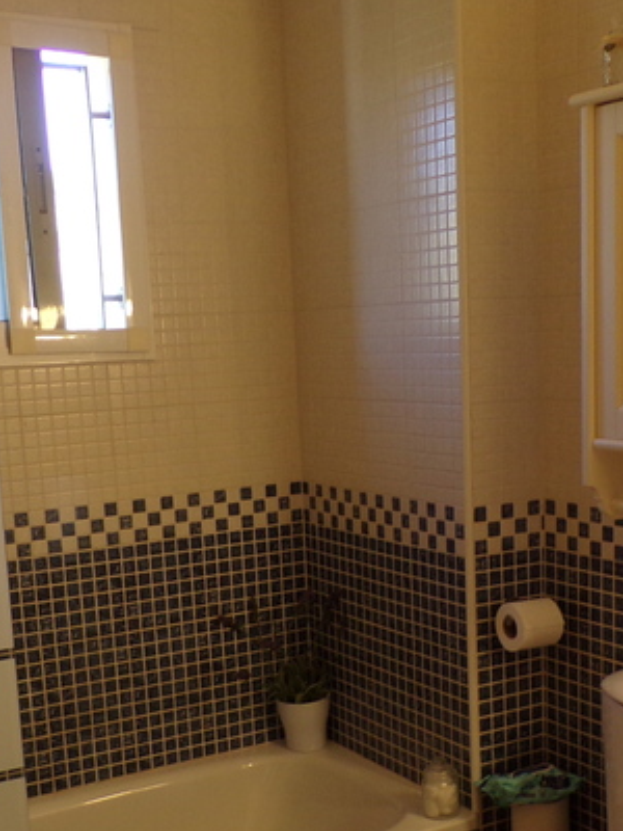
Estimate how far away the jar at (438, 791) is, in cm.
265.2
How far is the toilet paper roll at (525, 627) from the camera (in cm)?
256.5
